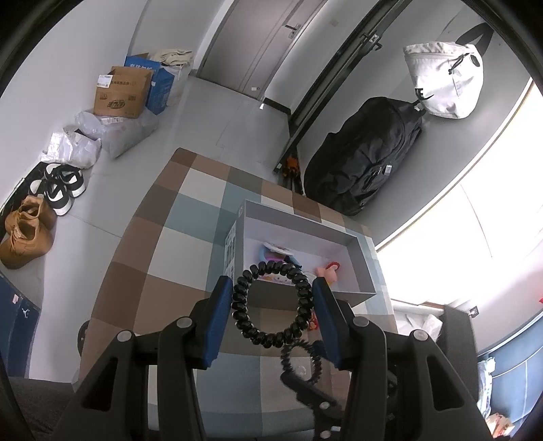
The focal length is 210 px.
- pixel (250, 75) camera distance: 73.4 in
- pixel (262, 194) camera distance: 13.9 in
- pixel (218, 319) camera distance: 3.3 in
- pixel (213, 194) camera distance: 11.6 in
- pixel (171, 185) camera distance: 10.3 in
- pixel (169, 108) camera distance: 45.9 in
